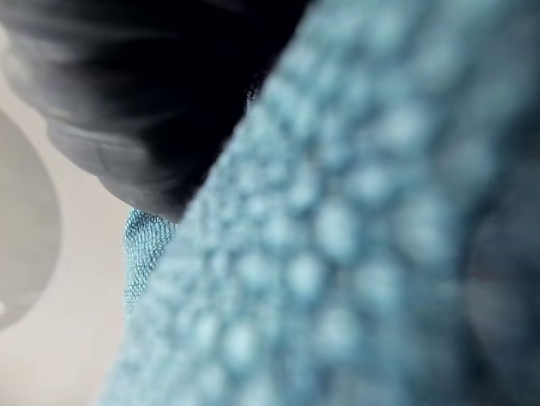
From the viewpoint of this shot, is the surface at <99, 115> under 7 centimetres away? Yes
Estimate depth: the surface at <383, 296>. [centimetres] 4.3 centimetres
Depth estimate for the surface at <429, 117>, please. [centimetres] 4.5 centimetres
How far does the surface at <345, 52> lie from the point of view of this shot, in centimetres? 4.0 centimetres
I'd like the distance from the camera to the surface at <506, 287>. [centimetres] 3.8 centimetres
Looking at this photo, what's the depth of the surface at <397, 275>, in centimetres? 4.3 centimetres
